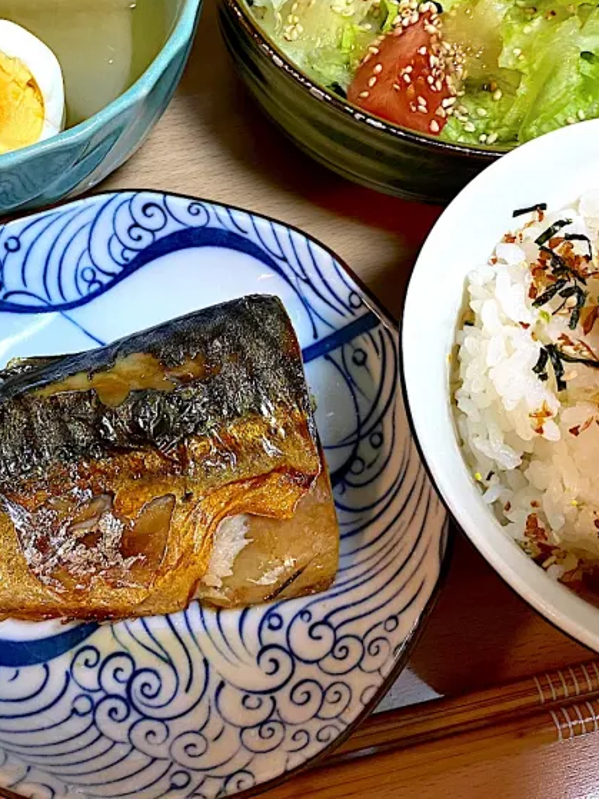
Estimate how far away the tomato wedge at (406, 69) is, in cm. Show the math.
Edges: (426, 2), (426, 135)
Real size ≈ 3.8 cm
Size in the image = 135 - 2 = 133 px
Focal length ≈ 1070 px
Depth = focal length · real size / size in the image = 1070 · 3.8 / 133 = 30.6 cm
